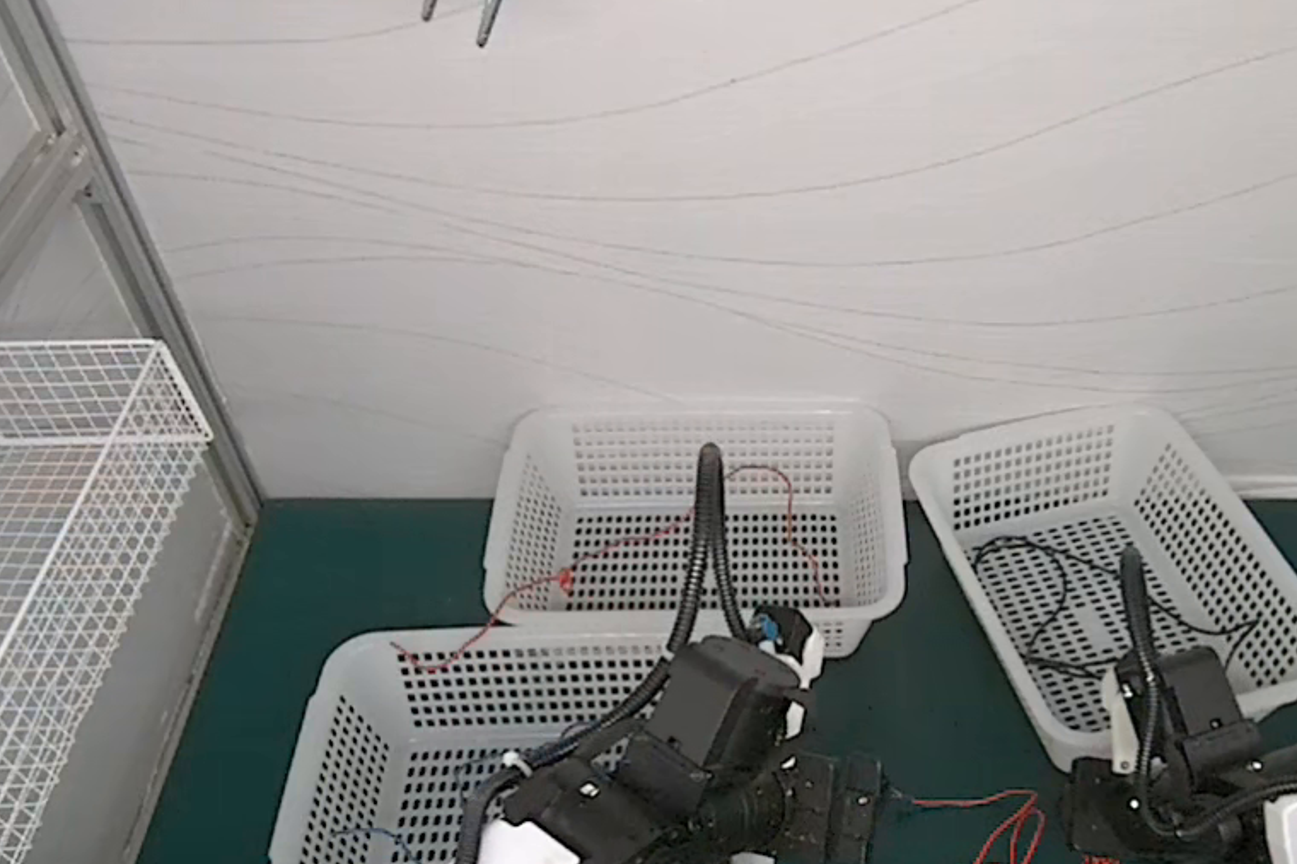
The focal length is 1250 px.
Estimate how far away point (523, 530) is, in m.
1.116
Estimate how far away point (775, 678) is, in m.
0.655
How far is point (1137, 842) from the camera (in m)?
0.827
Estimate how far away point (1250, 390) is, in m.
1.177
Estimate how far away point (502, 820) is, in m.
0.571
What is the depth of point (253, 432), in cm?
121.2
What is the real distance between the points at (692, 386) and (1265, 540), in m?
0.546
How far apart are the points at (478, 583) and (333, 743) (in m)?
0.176
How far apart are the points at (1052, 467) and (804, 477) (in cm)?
23.9
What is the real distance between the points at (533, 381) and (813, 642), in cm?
55.9
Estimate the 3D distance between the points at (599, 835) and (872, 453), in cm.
65.3
